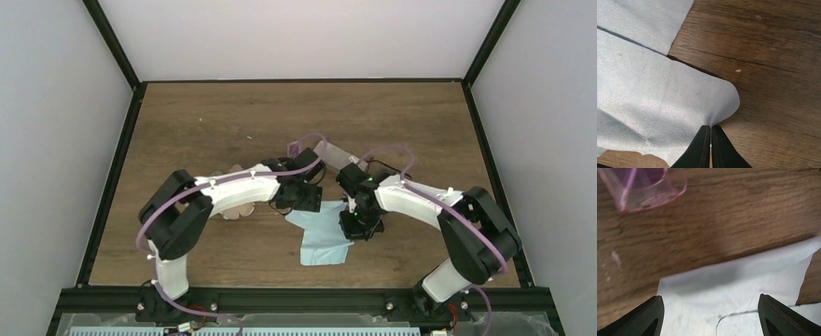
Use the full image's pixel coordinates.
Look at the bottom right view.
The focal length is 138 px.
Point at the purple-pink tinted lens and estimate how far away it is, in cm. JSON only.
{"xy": [642, 185], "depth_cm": 9.8}
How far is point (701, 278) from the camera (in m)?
0.119
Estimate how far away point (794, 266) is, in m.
0.137
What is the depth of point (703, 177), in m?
0.105
